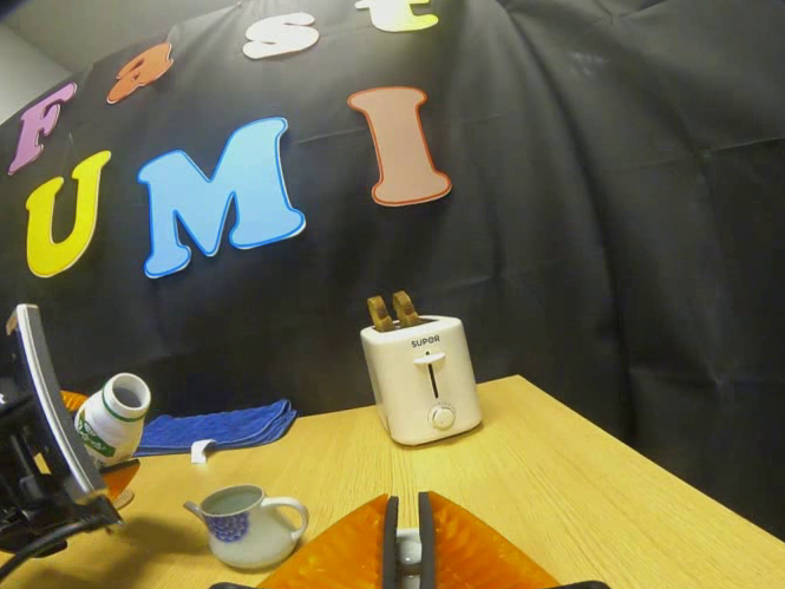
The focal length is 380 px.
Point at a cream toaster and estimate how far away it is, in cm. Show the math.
Location: (422, 377)
Edges: (373, 390), (472, 367)
Apparent size = √((472 − 373)² + (390 − 367)²) = 102 px
True size ≈ 12.3 cm
Distance = focal length × true size ÷ apparent size = 380 × 12.3 ÷ 102 = 45.8 cm
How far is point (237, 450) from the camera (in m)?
0.525
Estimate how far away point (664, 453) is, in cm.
50.7
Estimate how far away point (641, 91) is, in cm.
42.5
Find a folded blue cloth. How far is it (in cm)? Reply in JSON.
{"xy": [217, 426], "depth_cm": 57.5}
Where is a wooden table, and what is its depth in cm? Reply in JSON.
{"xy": [607, 527], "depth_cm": 20.7}
